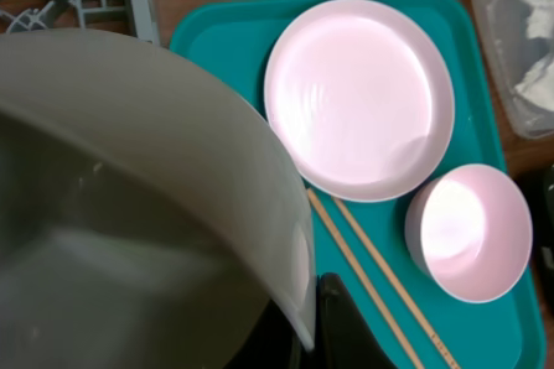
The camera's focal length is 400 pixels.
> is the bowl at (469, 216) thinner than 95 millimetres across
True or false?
False
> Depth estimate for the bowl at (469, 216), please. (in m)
0.388 metres
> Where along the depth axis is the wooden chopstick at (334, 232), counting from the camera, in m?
0.357 metres
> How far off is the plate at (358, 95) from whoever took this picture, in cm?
38.1 centimetres
